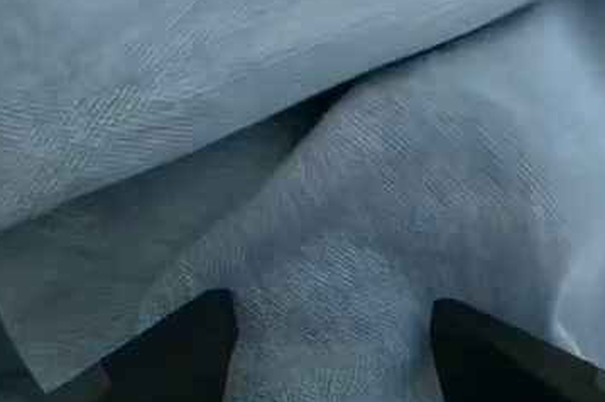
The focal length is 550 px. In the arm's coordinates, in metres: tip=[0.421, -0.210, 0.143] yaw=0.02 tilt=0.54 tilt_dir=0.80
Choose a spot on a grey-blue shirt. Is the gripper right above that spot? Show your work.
Grey-blue shirt: at (376, 274)
Spot straight below the gripper: (324, 335)
Error right in the picture ≈ 0.007 m
Error up in the picture ≈ 0.013 m
Picture right, in the arm's axes = (cos(yaw), sin(yaw)) = (cos(0.02), sin(0.02)) = (1.000, 0.020)
Picture up, in the arm's axes = (-sin(yaw), cos(yaw)) = (-0.020, 1.000)
Move = error right × picture right + error up × picture up = 0.007 × (1.000, 0.020) + 0.013 × (-0.020, 1.000) = (0.007, 0.013) m
New position = tip + move = (0.421, -0.210) + (0.007, 0.013) = (0.428, -0.197) m
Distance to move = √(0.007² + 0.013²) = 0.015 m
Lined up (within 0.02 m)? 0.015 < 0.02, so yes
